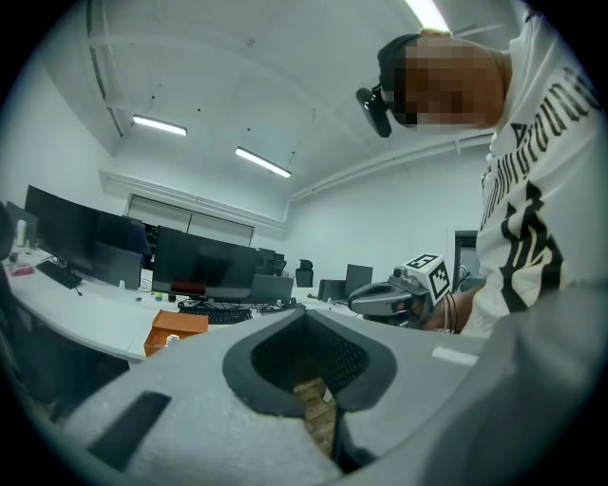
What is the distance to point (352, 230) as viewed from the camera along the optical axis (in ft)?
8.639

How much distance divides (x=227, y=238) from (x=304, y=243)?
2222mm

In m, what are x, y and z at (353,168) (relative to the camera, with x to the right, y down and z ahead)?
(0.927, -1.373, 2.454)

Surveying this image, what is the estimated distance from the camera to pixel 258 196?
3861 millimetres

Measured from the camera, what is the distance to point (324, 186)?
3228 mm

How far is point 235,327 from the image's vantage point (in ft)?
0.248

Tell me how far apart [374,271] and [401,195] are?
1321 millimetres

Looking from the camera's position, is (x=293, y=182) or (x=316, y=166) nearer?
(x=316, y=166)

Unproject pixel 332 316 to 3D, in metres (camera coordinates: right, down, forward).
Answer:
(0.021, 0.056, 0.098)

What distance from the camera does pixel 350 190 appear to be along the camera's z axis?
2.875m

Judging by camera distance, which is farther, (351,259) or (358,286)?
(351,259)

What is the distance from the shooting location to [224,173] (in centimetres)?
330.2

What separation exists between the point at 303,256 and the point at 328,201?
1.470 metres

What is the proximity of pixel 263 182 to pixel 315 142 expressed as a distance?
6.397ft

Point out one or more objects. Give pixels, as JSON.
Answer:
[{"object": "orange box", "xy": [175, 327]}, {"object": "long white desk", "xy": [85, 312]}]

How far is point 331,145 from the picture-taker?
2.578 metres

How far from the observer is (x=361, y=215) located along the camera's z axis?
8.372 feet

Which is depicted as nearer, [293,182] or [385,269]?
[385,269]
